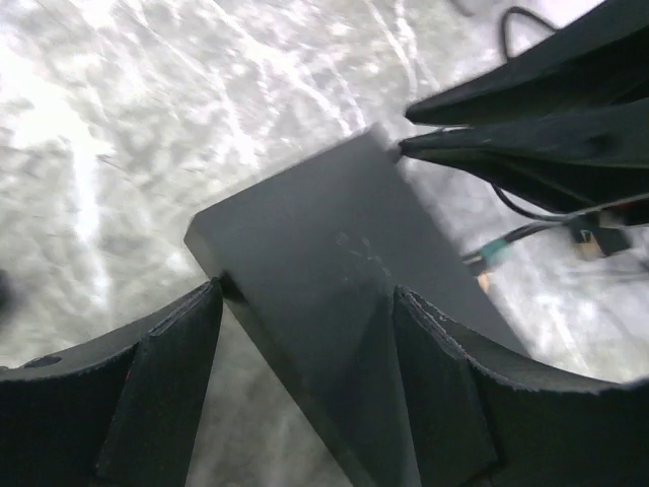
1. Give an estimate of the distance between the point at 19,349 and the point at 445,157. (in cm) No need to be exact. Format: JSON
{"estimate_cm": 17}
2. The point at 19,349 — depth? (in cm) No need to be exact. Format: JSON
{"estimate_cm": 12}
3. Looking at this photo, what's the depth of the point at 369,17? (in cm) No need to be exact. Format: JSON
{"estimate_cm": 29}
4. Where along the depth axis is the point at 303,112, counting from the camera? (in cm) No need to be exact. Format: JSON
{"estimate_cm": 22}
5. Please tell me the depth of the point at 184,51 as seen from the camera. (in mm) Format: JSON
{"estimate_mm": 191}
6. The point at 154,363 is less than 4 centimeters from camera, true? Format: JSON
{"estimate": false}
